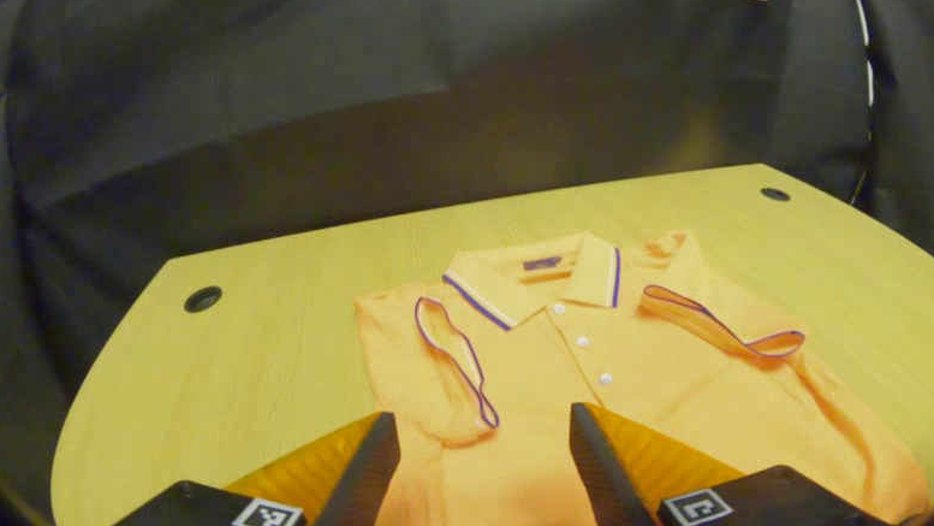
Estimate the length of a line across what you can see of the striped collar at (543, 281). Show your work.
Actual span ≈ 15.6 cm
Edges: (462, 294), (620, 269)
Span in the image = √((620 − 462)² + (294 − 269)²) = 160 px
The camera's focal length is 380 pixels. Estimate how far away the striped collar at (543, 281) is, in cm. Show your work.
Distance from the camera = focal length × actual span / span in the image = 380 × 15.6 / 160 = 37.0 cm
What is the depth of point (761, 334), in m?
0.245
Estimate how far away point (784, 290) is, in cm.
30.7
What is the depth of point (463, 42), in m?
0.437
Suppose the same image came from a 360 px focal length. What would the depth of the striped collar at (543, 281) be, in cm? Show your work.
Distance from the camera = focal length × actual span / span in the image = 360 × 15.6 / 160 = 35.1 cm
